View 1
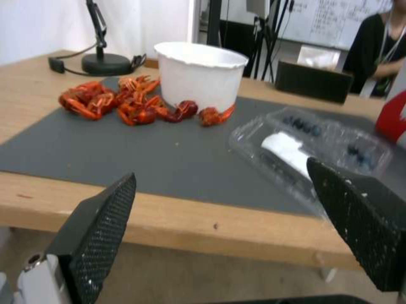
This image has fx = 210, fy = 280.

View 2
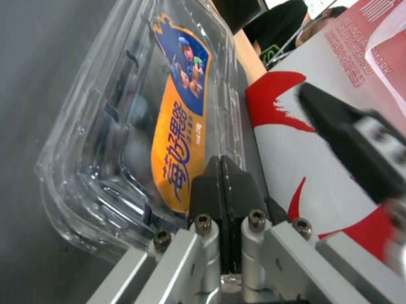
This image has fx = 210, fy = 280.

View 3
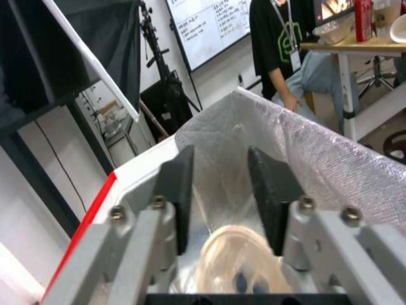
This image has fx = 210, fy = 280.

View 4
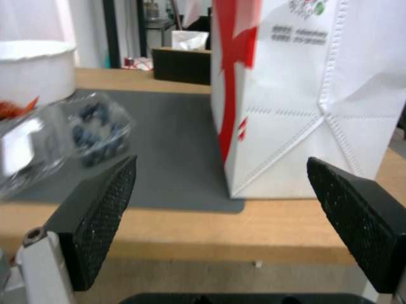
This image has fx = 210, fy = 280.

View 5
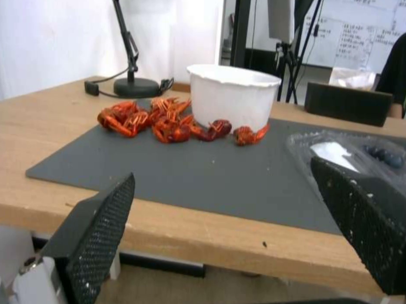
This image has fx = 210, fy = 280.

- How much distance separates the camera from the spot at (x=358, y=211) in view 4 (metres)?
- Roughly 0.081 m
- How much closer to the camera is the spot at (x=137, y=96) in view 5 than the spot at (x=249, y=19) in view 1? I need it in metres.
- 1.782 m
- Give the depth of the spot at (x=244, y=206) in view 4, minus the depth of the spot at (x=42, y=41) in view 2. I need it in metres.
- 0.149 m
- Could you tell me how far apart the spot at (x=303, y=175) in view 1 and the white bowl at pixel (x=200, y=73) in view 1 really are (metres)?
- Roughly 0.233 m
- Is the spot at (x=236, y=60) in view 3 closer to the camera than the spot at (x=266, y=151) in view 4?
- No
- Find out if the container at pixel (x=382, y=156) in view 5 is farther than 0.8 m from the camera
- No
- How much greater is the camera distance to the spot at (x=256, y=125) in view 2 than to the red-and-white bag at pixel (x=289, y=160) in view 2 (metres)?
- Roughly 0.058 m
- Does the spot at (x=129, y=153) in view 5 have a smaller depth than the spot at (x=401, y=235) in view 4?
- No
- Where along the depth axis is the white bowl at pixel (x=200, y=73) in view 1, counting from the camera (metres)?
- Roughly 0.407 m
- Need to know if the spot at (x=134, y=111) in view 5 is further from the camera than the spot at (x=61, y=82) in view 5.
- No
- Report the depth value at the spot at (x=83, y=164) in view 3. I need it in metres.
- Roughly 1.107 m
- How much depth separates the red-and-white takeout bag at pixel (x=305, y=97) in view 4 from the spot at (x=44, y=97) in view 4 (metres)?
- Roughly 0.263 m
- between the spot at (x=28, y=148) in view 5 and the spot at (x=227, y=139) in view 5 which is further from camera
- The spot at (x=227, y=139) in view 5
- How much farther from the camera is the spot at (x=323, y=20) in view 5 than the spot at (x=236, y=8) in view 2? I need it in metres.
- 1.737 m
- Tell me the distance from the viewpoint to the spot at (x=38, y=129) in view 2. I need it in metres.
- Roughly 0.086 m
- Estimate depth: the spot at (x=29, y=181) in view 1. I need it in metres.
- Roughly 0.252 m
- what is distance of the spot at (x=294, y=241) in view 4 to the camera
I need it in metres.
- Roughly 0.213 m
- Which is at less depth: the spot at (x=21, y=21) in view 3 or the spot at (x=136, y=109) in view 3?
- The spot at (x=21, y=21) in view 3
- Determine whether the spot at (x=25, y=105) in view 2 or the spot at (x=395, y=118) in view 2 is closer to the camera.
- The spot at (x=25, y=105) in view 2
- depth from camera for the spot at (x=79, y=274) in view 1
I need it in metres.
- Roughly 0.068 m
